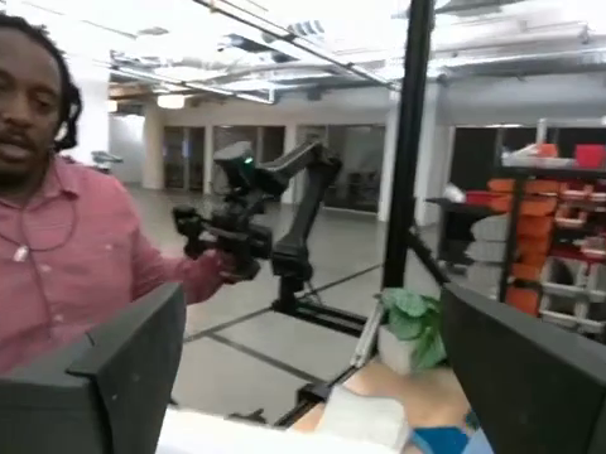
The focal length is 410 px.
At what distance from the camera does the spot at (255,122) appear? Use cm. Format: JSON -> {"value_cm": 535.4}
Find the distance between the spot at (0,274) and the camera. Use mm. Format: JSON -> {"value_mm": 539}
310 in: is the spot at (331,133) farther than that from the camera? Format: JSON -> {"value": false}
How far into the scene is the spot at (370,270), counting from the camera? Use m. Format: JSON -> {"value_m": 4.299}
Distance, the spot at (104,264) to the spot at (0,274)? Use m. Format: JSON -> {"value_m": 0.146}
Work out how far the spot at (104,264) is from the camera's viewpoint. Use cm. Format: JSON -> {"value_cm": 65.1}
